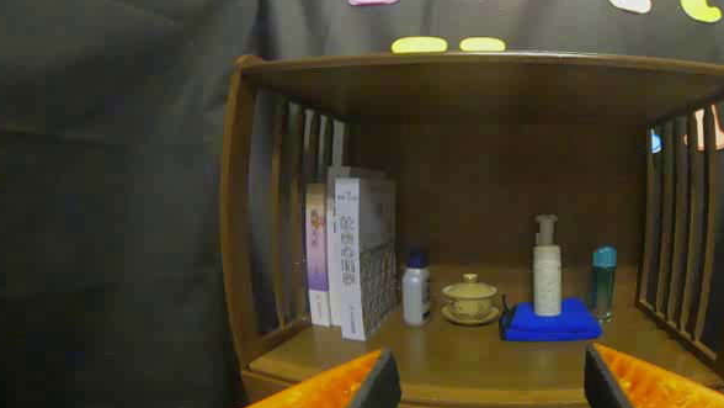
Q1. What's the depth to the surface at (170, 181)? Report lengths in meters.
A1. 0.988

Q2. What's the depth to the surface at (197, 116)? Report lengths in meters.
A2. 1.058

Q3. What's the depth to the surface at (612, 216)? Report lengths in meters.
A3. 0.590

Q4. What's the depth to the surface at (682, 181)? Report lengths in meters.
A4. 0.418

Q5. What's the depth to the surface at (413, 345)? Report lengths in meters.
A5. 0.518

Q6. What's the depth to the surface at (353, 148)? Report lengths in meters.
A6. 0.752

Q7. Quick one: depth of the surface at (314, 258)? Report lengths in meters.
A7. 0.589

